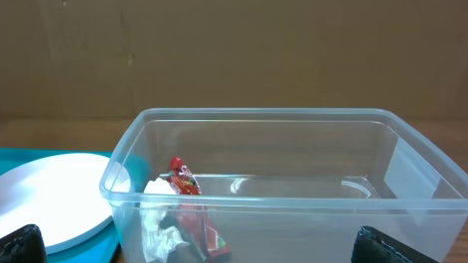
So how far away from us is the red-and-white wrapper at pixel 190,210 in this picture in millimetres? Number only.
262
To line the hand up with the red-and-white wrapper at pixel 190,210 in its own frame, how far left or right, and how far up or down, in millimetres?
6 to the left, 101 down
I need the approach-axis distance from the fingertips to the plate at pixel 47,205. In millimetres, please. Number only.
243
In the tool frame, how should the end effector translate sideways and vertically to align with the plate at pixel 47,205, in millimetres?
185 to the left, 183 down
